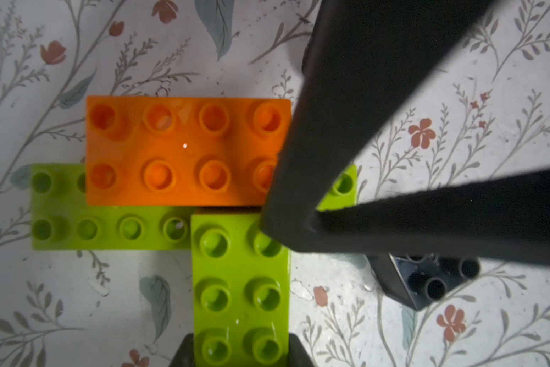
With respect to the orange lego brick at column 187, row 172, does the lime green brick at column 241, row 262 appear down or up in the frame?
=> down
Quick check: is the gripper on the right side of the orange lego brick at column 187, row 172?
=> yes
